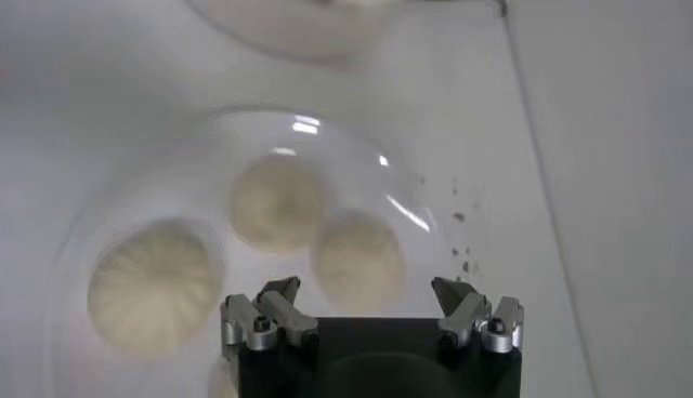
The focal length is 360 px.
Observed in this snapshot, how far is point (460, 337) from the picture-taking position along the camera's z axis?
0.149 metres

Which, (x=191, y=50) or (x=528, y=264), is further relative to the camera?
(x=528, y=264)

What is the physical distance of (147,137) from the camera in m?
0.273

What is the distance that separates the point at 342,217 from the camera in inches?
13.17

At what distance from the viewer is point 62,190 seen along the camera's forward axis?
0.268m

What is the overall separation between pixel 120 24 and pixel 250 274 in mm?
248

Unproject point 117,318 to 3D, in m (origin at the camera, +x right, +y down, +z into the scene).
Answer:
(-0.167, 0.084, 0.252)

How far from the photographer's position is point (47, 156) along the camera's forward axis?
10.63 inches

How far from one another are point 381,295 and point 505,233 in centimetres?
16.8

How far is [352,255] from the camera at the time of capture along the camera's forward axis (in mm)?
330

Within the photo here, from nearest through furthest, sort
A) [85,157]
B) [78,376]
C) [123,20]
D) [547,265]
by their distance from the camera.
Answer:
[78,376], [85,157], [123,20], [547,265]

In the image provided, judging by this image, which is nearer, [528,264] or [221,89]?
[221,89]

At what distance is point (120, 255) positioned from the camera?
0.260 metres

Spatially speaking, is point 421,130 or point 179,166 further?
point 421,130

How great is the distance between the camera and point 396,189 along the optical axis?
1.167 ft

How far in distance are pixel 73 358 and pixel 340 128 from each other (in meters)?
0.274

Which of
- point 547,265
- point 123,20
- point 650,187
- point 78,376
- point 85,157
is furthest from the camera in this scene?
point 547,265

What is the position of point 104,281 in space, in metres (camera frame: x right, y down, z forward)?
(-0.176, 0.058, 0.252)

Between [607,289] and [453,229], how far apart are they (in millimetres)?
192

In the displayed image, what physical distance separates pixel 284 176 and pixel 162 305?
142mm

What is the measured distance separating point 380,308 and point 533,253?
0.200m

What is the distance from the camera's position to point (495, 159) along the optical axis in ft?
1.363

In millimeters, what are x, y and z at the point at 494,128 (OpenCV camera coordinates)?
(173, -87, 425)
